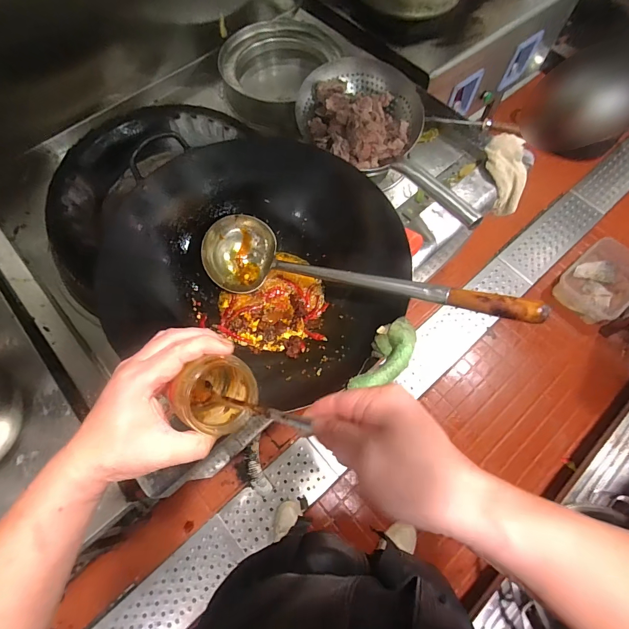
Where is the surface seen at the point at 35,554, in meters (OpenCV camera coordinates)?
(-0.190, 0.163, 0.247)

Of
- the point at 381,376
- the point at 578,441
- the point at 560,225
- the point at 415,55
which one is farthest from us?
the point at 560,225

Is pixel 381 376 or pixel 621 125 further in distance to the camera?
pixel 621 125

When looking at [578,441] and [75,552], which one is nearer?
[75,552]

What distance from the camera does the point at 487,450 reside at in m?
1.355

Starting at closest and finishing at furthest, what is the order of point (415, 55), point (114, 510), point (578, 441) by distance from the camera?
point (114, 510)
point (415, 55)
point (578, 441)

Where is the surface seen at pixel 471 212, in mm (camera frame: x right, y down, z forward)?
(285, -185, 662)

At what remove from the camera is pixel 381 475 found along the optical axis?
0.200m

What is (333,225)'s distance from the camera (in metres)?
0.627

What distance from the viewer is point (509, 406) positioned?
1.474 m

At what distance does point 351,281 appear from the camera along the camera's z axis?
21.49 inches

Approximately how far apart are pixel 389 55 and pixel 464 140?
15.04 inches

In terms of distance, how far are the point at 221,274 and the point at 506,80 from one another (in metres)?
1.357

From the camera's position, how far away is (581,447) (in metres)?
1.376

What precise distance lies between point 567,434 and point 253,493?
4.068 feet

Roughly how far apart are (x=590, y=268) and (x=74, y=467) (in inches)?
81.88

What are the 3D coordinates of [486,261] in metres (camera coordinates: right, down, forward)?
(0.812, -0.250, 1.716)

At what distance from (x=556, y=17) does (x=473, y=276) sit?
946 mm

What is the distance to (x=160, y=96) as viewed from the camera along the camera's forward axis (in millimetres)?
976

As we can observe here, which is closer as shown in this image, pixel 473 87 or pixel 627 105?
pixel 473 87

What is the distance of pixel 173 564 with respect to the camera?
4.014 ft

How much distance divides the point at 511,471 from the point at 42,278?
1.576 meters

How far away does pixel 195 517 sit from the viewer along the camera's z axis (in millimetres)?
1277
